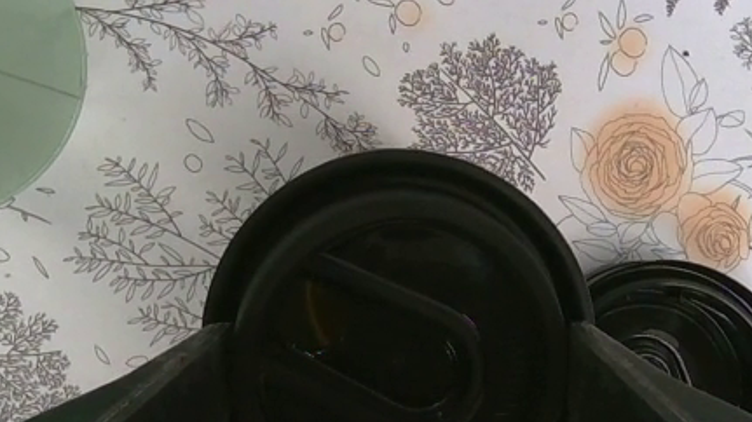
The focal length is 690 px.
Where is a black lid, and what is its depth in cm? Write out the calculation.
Position in the image: (398, 295)
Edge pixels: (230, 377), (586, 304)
Apparent span = sqrt((586 - 230)^2 + (377 - 304)^2) = 363 px
Physical span ≈ 8.1 cm
Depth = focal length * physical span / apparent span = 690 * 8.1 / 363 = 15.4 cm
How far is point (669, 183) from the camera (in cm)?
25.2
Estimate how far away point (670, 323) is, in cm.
23.4
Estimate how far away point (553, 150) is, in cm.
24.7
